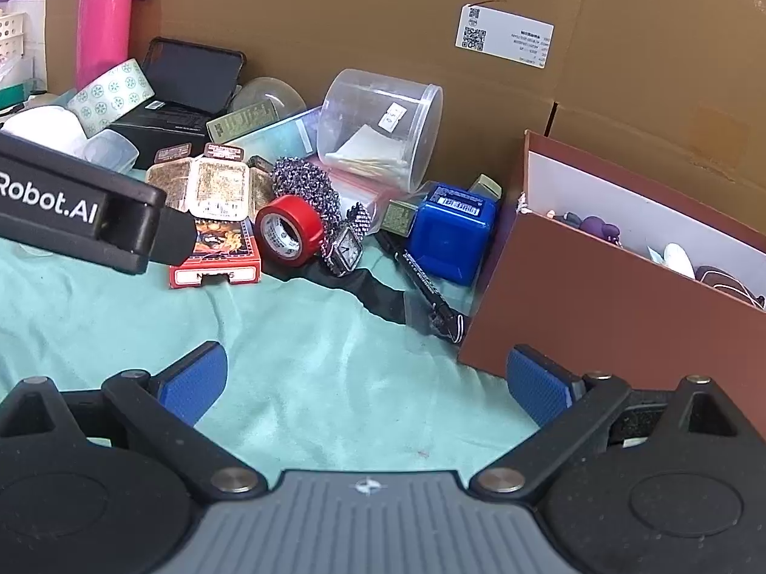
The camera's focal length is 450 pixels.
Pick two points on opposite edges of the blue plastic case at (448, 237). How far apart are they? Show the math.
True size ≈ 6.9 cm
Opposite edges: (435, 275), (465, 190)
Size in the image = √((465 - 435)² + (275 - 190)²) = 90 px
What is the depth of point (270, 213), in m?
0.296
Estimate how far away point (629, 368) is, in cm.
22.2
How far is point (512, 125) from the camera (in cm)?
37.7
